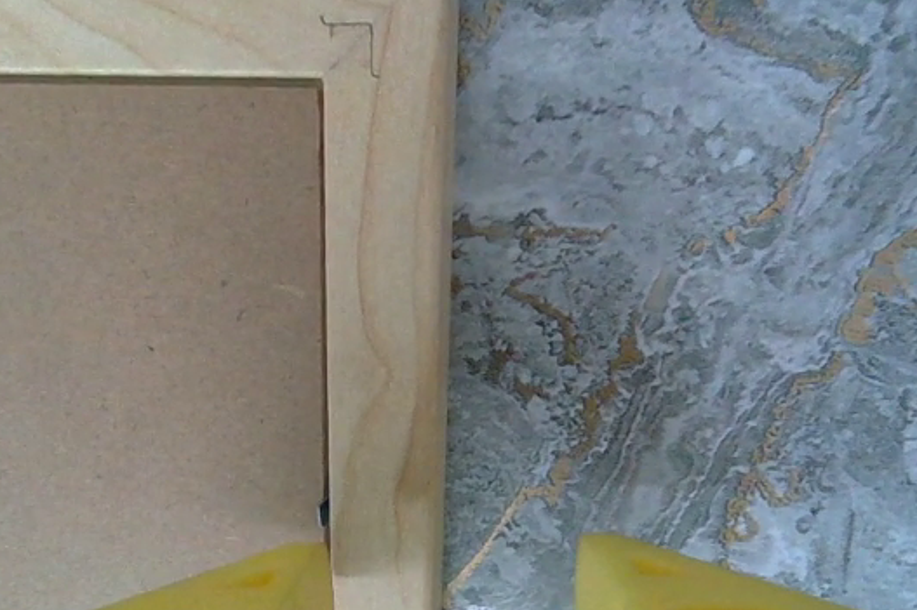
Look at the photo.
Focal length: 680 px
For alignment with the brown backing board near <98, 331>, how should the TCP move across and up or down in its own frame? Move the gripper 5.4 centimetres left and 2.6 centimetres up.
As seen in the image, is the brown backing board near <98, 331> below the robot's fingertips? No.
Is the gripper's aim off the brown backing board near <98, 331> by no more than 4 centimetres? no
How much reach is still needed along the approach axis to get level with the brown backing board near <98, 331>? Something like 2.3 centimetres.
